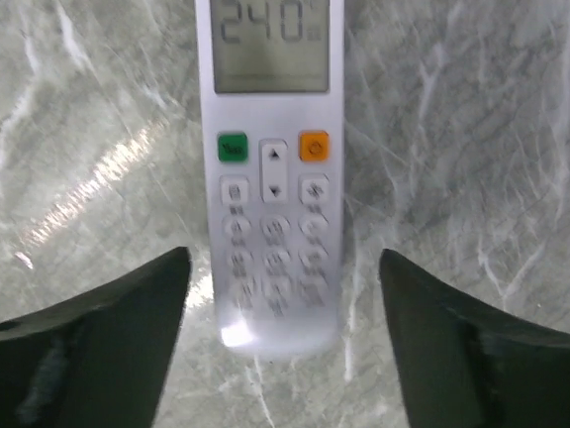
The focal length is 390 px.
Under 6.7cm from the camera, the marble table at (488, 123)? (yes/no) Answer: no
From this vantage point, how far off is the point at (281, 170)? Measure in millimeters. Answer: around 129mm
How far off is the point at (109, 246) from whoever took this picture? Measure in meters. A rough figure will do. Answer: around 0.17m
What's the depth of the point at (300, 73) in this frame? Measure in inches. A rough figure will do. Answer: around 5in
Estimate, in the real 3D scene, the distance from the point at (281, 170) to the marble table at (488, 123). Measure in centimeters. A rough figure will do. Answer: around 9cm
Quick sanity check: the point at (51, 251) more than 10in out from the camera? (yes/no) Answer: no
